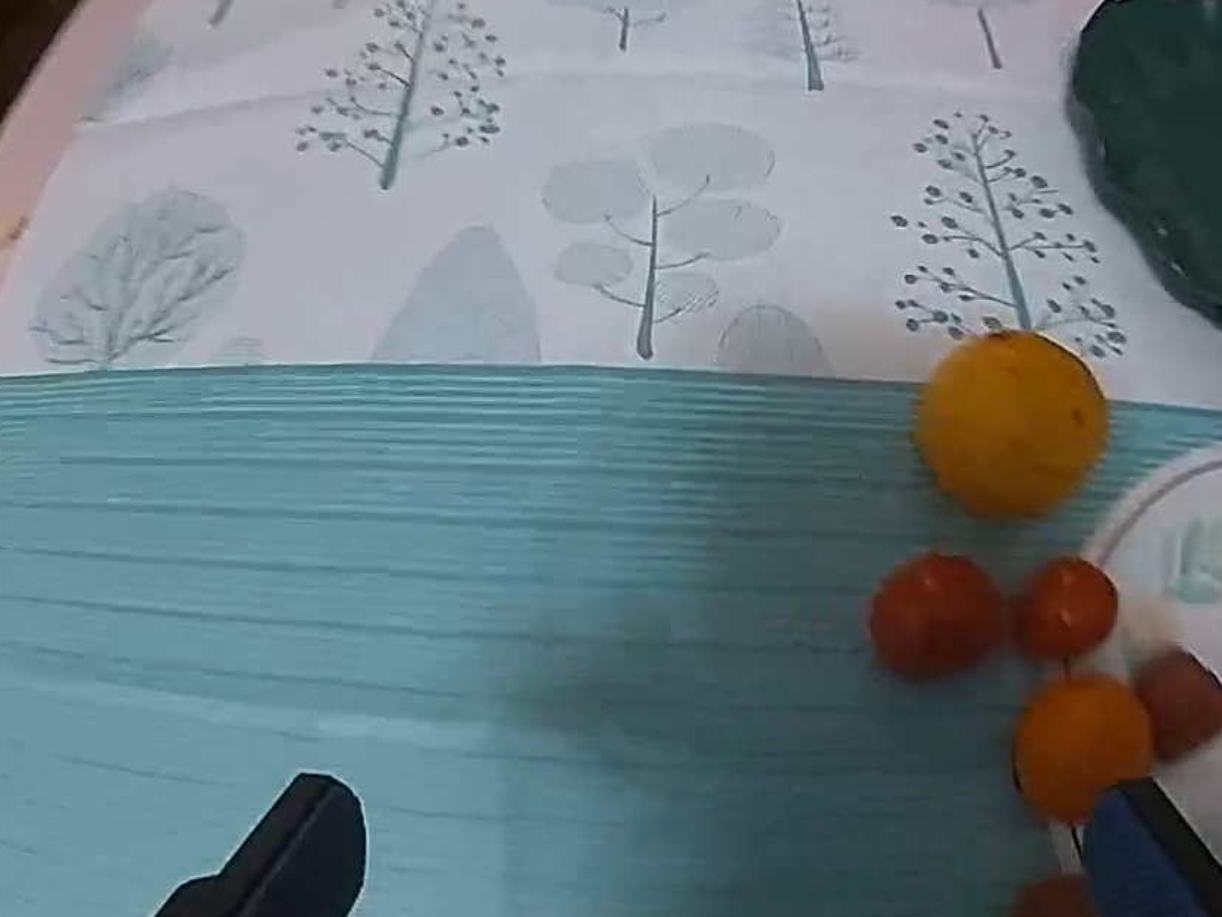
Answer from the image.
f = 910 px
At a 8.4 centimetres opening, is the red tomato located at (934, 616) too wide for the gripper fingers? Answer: nope
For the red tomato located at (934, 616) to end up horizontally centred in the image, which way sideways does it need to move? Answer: left
